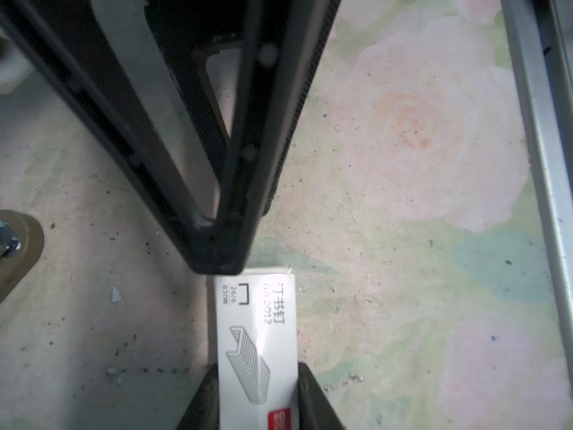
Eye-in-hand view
### Compute the depth of pixel (462, 91) in camera coordinates. Answer in meters.
0.130 m.

### Compute the depth of pixel (444, 16) in camera coordinates. Answer in meters.
0.138 m.

### Compute the depth of pixel (519, 167) in camera coordinates. Answer in meters.
0.123 m.

### Compute the depth of pixel (96, 333) in camera coordinates. Answer in meters.
0.093 m.

